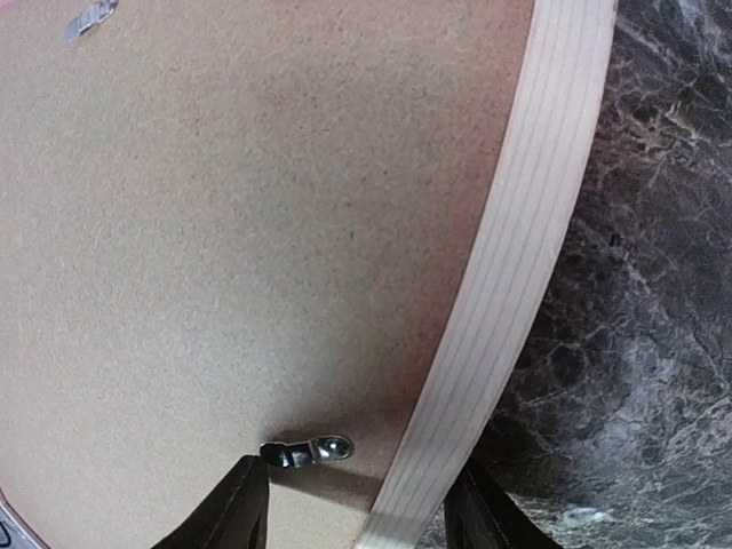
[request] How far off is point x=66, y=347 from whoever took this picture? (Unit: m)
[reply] 0.115 m
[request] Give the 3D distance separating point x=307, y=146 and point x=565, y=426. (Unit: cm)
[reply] 9.2 cm
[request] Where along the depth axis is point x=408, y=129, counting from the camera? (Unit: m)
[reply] 0.078 m
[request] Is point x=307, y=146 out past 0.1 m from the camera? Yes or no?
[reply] no
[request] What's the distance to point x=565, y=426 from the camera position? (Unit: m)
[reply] 0.084 m
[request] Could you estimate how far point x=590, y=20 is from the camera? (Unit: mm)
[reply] 60 mm
